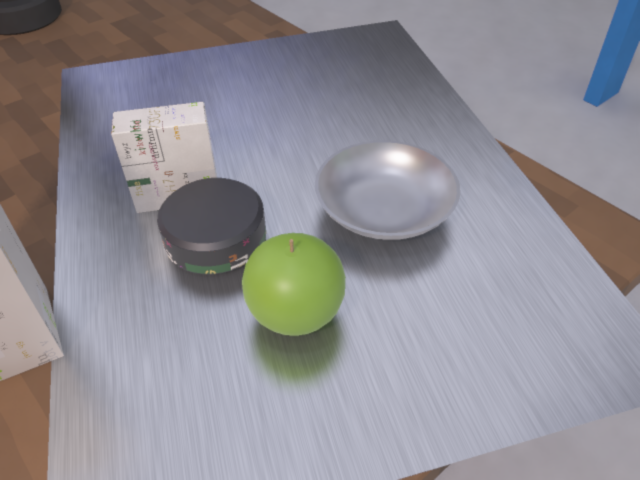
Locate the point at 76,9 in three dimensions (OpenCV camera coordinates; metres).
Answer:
(-0.331, -0.313, 0.801)

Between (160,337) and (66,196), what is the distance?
19.2 cm

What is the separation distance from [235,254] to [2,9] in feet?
1.695

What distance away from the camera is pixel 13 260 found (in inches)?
14.28

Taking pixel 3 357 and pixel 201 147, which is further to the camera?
pixel 201 147

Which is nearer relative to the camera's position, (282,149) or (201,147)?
(201,147)

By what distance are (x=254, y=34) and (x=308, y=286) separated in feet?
1.543

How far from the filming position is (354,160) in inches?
21.25

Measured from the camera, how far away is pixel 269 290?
0.385 m

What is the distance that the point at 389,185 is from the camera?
53.4cm

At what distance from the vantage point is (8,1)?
0.739m

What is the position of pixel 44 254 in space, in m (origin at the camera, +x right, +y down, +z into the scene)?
(-0.227, 0.012, 0.486)

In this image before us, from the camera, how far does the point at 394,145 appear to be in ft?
1.774

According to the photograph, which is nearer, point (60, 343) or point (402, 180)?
point (60, 343)

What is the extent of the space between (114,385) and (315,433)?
141 millimetres

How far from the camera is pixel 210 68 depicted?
688 millimetres

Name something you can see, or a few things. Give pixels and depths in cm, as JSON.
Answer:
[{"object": "can", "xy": [212, 225], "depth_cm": 45.7}]

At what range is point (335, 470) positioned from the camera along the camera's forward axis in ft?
1.176
